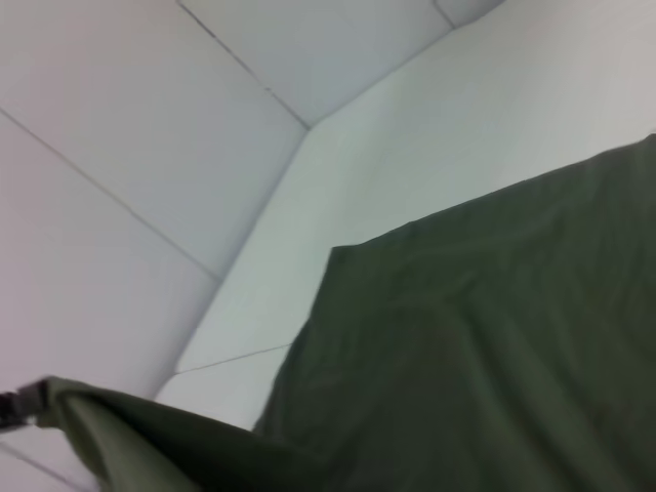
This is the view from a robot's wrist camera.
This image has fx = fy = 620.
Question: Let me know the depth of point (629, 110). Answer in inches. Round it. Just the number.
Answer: 21

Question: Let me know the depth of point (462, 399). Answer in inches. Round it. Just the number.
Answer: 18

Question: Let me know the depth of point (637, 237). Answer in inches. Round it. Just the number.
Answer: 17

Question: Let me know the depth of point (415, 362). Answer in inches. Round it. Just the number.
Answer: 21

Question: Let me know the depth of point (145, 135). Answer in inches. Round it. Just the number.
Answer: 42

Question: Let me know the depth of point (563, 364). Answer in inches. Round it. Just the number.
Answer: 16

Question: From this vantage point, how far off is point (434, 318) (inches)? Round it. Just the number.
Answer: 21

